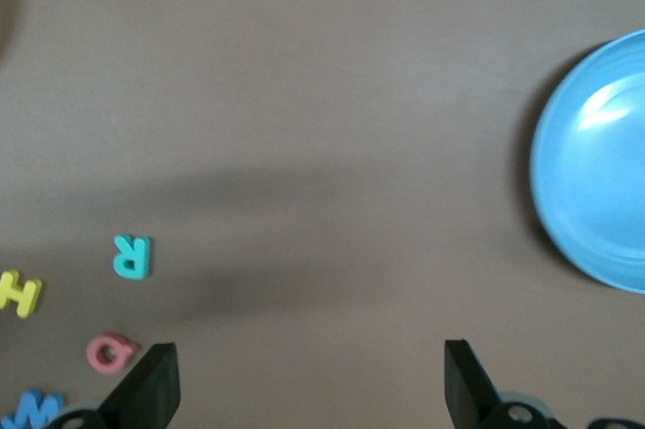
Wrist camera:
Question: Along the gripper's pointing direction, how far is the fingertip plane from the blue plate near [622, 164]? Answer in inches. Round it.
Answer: 7

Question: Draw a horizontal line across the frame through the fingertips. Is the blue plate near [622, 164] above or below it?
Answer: Above.

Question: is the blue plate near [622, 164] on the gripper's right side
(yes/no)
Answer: Yes.

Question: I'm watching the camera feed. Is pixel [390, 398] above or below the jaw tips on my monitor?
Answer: Below.

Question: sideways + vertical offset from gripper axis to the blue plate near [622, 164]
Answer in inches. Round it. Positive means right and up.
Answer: 9, 2

